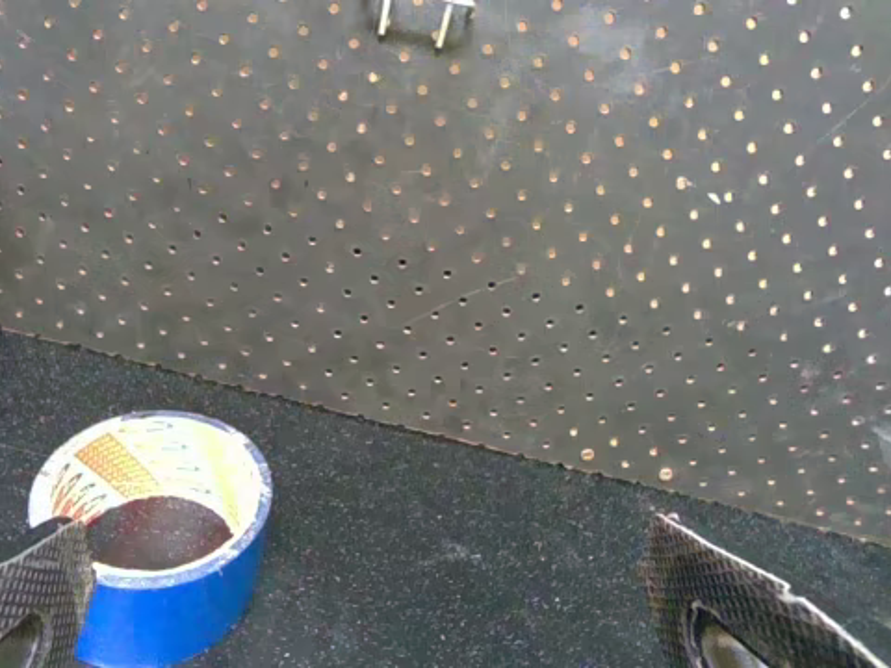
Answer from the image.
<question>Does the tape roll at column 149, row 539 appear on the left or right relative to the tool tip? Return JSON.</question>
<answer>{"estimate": "left"}</answer>
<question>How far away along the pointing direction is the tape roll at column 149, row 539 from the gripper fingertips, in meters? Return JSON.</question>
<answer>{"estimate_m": 0.12}</answer>
